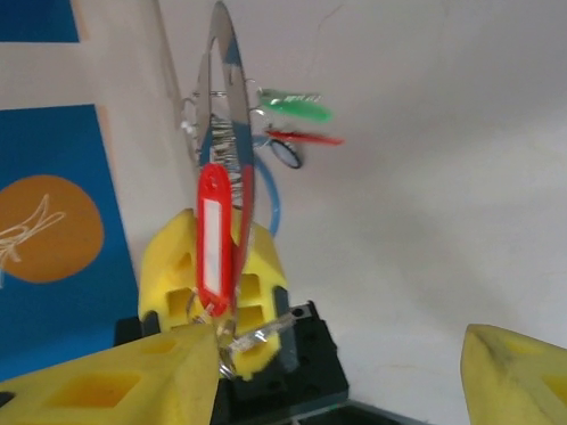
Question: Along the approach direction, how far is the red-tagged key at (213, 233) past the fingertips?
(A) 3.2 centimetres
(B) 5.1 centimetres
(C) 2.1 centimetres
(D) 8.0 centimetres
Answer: B

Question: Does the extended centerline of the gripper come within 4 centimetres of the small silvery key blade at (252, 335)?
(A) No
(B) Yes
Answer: A

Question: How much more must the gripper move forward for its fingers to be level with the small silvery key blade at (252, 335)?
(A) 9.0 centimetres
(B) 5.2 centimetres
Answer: B

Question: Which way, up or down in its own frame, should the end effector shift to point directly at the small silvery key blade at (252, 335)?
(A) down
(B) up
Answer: A

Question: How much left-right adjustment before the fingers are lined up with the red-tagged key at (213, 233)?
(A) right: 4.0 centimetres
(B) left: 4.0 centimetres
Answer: B

